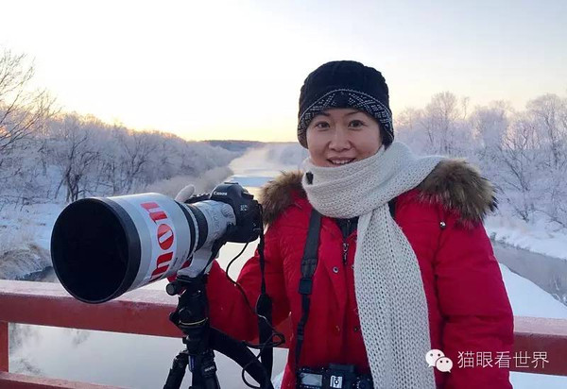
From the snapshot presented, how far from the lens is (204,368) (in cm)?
103

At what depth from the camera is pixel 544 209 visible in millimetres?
17812

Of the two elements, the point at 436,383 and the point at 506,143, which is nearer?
the point at 436,383

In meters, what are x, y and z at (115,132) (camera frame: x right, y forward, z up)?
(-7.94, 23.56, 2.93)

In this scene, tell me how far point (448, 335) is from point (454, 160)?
1.30 ft

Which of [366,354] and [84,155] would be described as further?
[84,155]

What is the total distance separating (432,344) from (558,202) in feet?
61.2

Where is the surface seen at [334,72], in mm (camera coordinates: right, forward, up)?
(120, 1186, 291)

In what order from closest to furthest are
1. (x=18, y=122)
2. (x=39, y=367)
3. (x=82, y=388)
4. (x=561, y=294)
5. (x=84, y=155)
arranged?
(x=82, y=388) → (x=39, y=367) → (x=561, y=294) → (x=18, y=122) → (x=84, y=155)

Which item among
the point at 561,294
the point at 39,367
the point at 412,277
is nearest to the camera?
the point at 412,277

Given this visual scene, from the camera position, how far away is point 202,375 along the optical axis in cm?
102

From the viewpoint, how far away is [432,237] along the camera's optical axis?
1063mm

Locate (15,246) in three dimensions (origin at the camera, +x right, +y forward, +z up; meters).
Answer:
(-5.78, 10.74, -1.13)

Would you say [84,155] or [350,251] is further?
[84,155]

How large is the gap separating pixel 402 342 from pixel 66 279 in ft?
2.18

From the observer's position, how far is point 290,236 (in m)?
1.22

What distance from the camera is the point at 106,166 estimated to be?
2088 centimetres

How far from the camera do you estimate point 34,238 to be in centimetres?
1168

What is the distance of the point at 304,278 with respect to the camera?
1116 millimetres

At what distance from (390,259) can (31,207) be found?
16.5 meters

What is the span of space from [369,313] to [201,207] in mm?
413

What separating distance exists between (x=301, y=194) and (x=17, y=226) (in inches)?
528

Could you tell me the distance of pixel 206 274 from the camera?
3.52 feet
